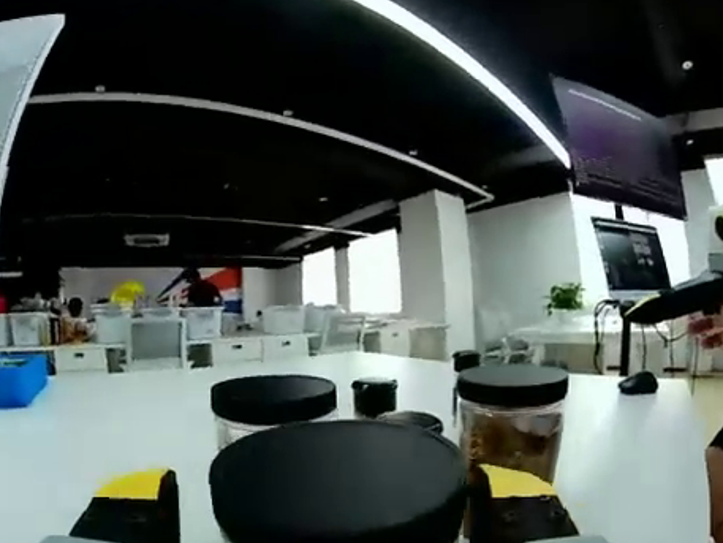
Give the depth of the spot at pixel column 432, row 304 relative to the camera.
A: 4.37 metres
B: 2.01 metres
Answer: A
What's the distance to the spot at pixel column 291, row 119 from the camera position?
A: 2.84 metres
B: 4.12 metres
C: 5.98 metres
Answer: A
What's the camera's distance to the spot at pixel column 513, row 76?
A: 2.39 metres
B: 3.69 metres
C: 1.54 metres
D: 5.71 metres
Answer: A
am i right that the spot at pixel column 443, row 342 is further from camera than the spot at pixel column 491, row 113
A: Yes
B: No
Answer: A
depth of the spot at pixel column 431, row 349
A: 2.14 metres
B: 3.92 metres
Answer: B
